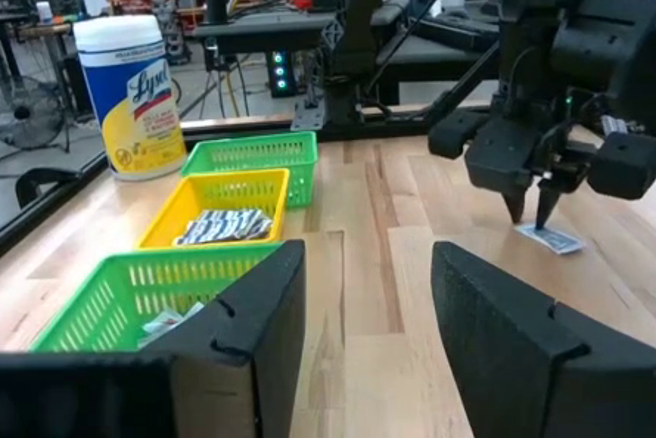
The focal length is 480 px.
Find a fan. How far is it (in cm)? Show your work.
Position in the image: (22, 111)
Edges: (22, 77), (22, 148)
Span in pixels = 148 - 77 = 71 px
Real span ~ 51.1 cm
Depth = focal length * real span / span in pixels = 480 * 51.1 / 71 = 345.5 cm
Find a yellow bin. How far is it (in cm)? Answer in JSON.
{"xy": [245, 189], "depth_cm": 56.6}
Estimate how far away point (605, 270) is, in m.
0.434
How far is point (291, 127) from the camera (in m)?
0.852
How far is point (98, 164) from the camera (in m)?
0.755
